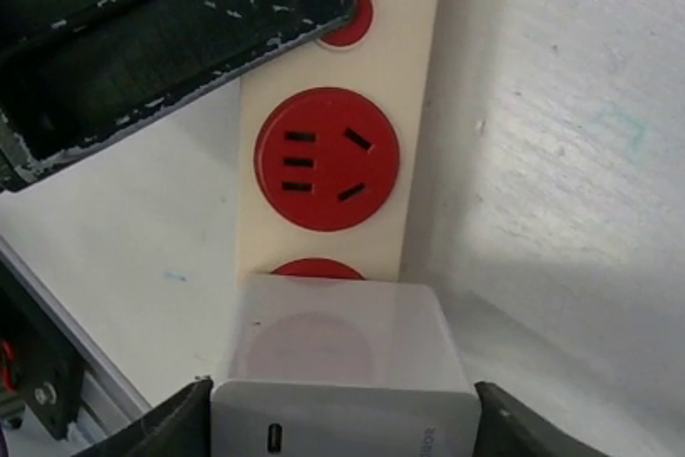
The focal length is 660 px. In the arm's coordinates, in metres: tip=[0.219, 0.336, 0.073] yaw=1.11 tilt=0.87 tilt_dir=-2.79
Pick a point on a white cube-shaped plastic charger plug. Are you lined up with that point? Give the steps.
White cube-shaped plastic charger plug: at (345, 399)
Where the gripper would land if it went straight down: (343, 397)
Gap right in the image ≈ 0.011 m
Gap up in the image ≈ 0.008 m
Image right, in the arm's axes = (cos(yaw), sin(yaw)) = (cos(1.11), sin(1.11)) = (0.445, 0.896)
Image up, in the arm's axes = (-sin(yaw), cos(yaw)) = (-0.896, 0.445)
Move = gap right × image right + gap up × image up = 0.011 × (0.445, 0.896) + 0.008 × (-0.896, 0.445) = (-0.002, 0.013) m
New position = tip + move = (0.219, 0.336) + (-0.002, 0.013) = (0.217, 0.349) m
Length of the move = √((-0.002)² + 0.013²) = 0.013 m
Lined up (within 0.02 m)? 0.013 < 0.02, so yes
